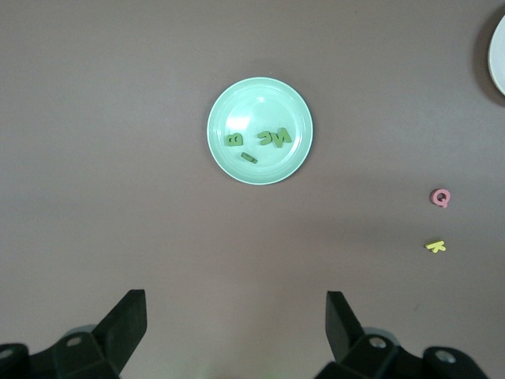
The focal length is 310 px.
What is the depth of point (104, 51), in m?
0.588
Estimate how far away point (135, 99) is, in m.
0.601
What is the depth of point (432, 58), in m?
0.561
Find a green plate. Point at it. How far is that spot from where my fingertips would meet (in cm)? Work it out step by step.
Where the fingertips would meet: pixel (235, 308), depth ≈ 16.4 cm
Green plate: pixel (260, 120), depth ≈ 59.4 cm
Ahead = object depth - fingertip depth = 59.4 - 16.4 = 43.0 cm
Right of the fingertips ≈ 2.1 cm
Down from the fingertips ≈ -20.3 cm
Distance = √(ahead² + right² + down²) = √(43.0² + 2.1² + (-20.3)²) = 47.6 cm
